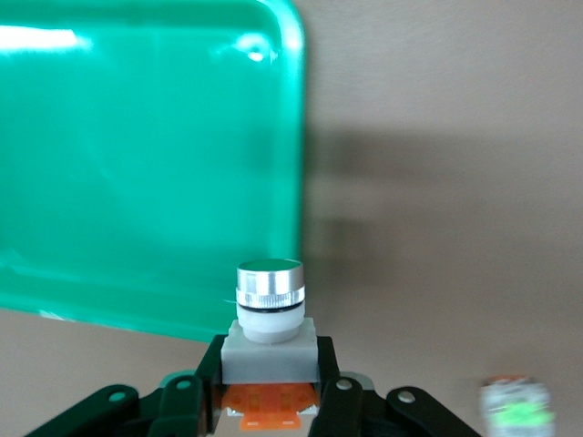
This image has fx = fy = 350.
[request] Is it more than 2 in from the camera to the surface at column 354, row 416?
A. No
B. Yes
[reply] B
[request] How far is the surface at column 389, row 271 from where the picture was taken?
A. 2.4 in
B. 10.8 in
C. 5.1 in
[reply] B
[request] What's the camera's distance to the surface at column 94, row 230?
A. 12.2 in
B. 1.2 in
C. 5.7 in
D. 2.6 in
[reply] A
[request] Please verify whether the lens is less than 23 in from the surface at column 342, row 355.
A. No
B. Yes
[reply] B
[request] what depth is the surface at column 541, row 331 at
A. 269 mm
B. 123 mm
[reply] A
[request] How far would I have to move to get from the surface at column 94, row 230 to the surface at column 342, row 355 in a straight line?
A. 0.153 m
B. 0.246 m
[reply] B
